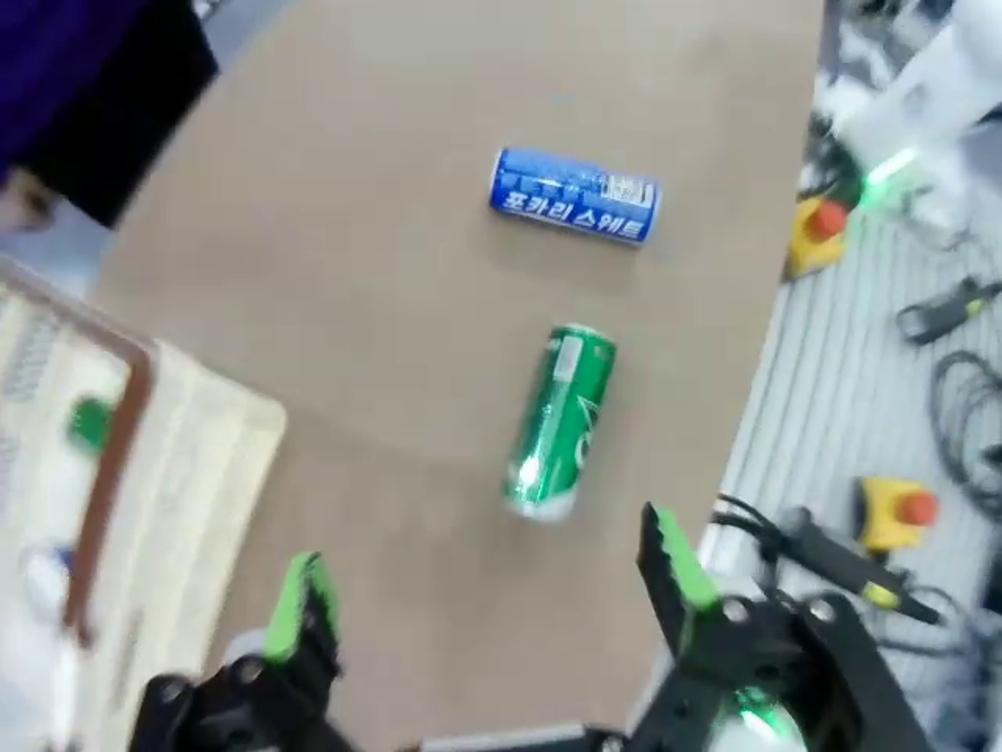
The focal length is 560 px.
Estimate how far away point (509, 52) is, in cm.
50.0
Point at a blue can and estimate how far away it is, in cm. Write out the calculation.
Position in the image: (540, 187)
Edge pixels: (494, 174), (657, 214)
Size in pixels = √((657 - 494)² + (214 - 174)²) = 168 px
True size ≈ 13.1 cm
Distance = focal length · true size / size in pixels = 560 · 13.1 / 168 = 43.7 cm
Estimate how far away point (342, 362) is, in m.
0.436
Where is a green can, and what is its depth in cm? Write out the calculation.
Position in the image: (575, 367)
Edge pixels: (531, 518), (585, 328)
Size in pixels = √((585 - 531)² + (518 - 328)²) = 198 px
True size ≈ 14.0 cm
Distance = focal length · true size / size in pixels = 560 · 14.0 / 198 = 39.6 cm
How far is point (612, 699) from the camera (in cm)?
40.1
